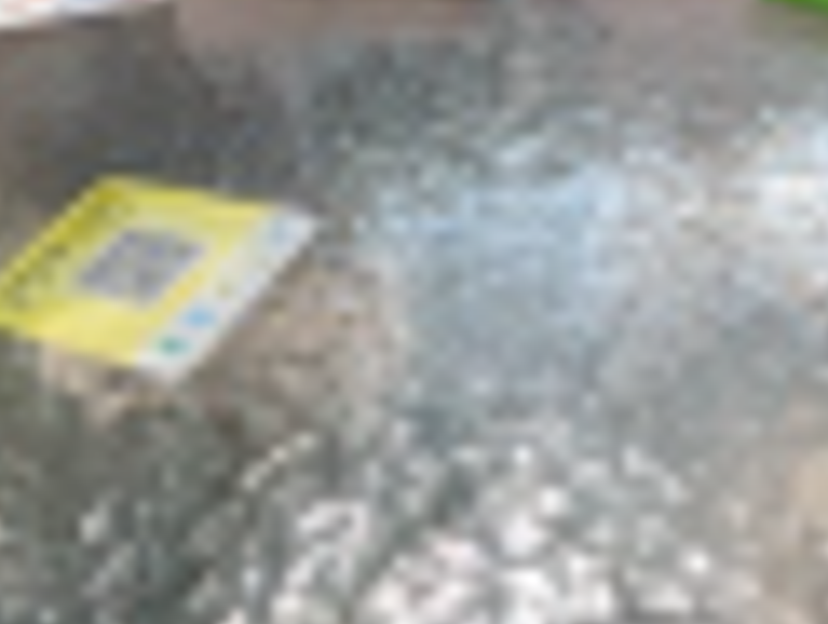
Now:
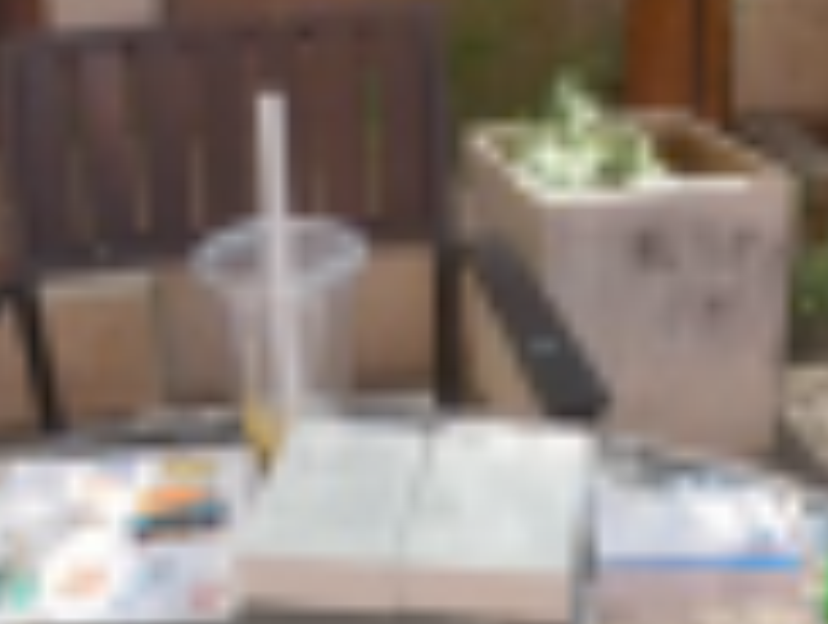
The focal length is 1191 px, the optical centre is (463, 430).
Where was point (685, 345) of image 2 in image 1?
out of view
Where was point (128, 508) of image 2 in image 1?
out of view
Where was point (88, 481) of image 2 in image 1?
out of view
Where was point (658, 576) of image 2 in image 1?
out of view
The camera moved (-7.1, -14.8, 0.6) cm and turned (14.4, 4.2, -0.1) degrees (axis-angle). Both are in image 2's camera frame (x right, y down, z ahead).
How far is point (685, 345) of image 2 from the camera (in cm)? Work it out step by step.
Match in image 1: out of view, so can't triangulate
Depth ≈ 190.2 cm
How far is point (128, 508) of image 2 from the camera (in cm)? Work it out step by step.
Match in image 1: out of view, so can't triangulate
Depth ≈ 60.2 cm
